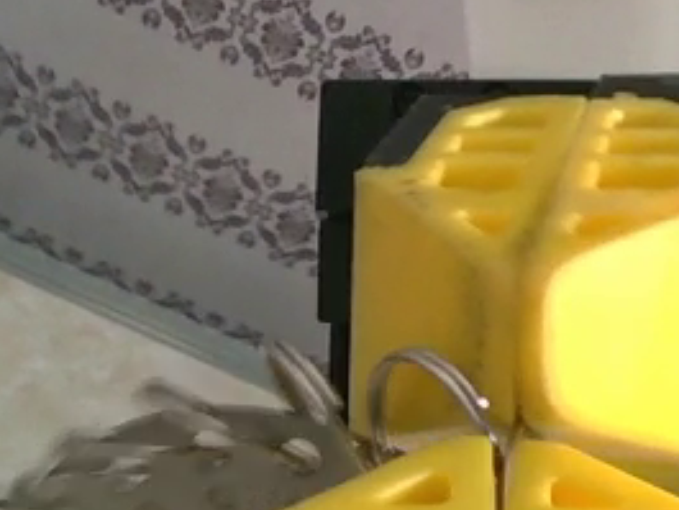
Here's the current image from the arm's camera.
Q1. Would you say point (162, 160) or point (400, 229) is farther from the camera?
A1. point (162, 160)

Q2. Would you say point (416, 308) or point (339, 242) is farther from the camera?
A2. point (339, 242)

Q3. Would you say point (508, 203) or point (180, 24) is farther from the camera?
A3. point (180, 24)

